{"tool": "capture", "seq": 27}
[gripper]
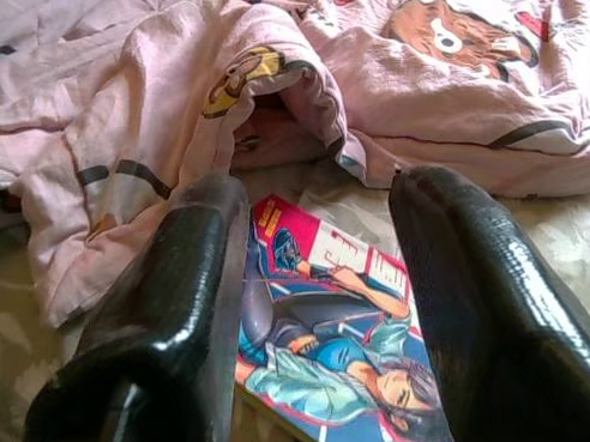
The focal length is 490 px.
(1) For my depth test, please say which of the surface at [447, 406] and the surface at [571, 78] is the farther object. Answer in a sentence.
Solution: As for the surface at [447, 406] and the surface at [571, 78], the farther away is the surface at [571, 78].
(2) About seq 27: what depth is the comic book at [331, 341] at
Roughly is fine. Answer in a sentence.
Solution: From the look of it, the comic book at [331, 341] is 31cm from the camera.
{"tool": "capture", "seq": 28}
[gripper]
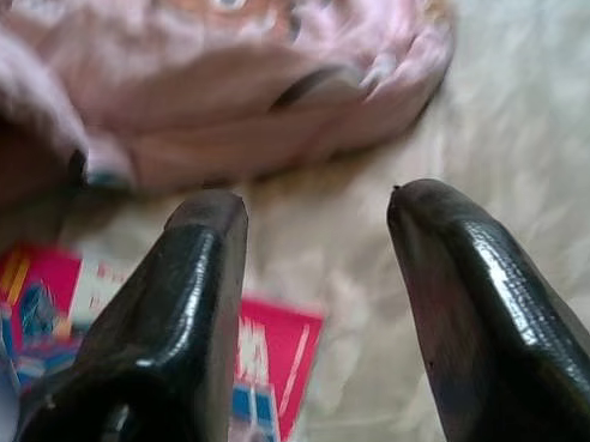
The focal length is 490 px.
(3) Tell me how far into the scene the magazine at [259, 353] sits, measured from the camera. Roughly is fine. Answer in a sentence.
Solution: The distance from the camera to the magazine at [259, 353] is 27cm.
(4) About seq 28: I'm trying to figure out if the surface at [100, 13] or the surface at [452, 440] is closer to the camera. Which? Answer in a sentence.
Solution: Between the surface at [100, 13] and the surface at [452, 440], the one closer to the camera is the surface at [452, 440].
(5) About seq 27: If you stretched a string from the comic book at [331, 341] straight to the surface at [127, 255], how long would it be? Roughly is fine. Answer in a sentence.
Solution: The distance of the comic book at [331, 341] from the surface at [127, 255] is about 16cm.
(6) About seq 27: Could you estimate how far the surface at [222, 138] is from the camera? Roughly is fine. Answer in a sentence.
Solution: The surface at [222, 138] appears at a camera distance of 34cm.
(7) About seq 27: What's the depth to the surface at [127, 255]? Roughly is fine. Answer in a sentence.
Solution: The distance between the lens and the surface at [127, 255] is 35cm.
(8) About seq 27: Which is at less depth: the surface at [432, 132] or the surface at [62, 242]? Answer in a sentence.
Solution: Checking the surface at [432, 132] against the surface at [62, 242], the one with less depth is the surface at [62, 242].
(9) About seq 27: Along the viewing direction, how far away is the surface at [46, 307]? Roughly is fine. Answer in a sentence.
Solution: Along the camera's viewing axis, the surface at [46, 307] is 32cm out.
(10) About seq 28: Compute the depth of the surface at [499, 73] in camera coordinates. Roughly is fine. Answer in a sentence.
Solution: The depth of the surface at [499, 73] is 46cm.
